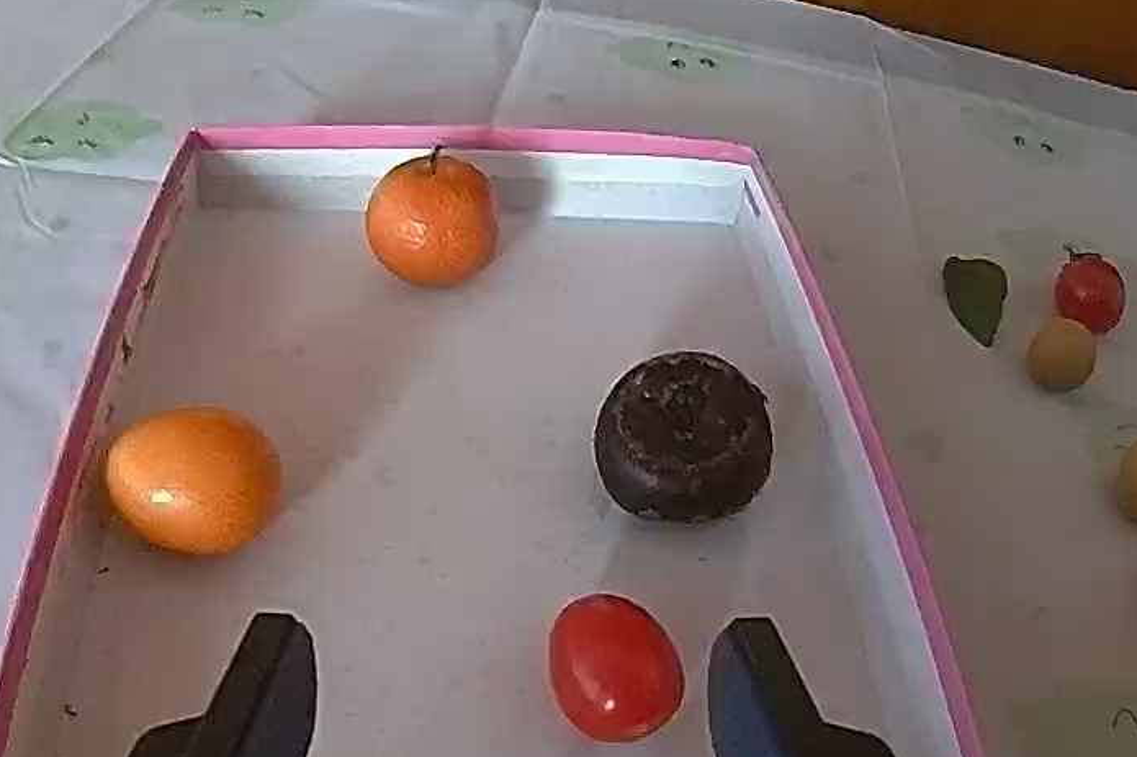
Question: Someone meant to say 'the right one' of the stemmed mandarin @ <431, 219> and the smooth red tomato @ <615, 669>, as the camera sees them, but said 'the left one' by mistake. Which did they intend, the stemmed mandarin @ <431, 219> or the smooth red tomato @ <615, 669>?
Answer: The smooth red tomato

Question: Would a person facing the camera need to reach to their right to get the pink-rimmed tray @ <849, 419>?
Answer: No

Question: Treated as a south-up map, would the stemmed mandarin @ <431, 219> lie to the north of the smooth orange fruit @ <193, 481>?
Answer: No

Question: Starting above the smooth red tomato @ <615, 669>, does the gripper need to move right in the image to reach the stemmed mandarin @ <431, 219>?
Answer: No

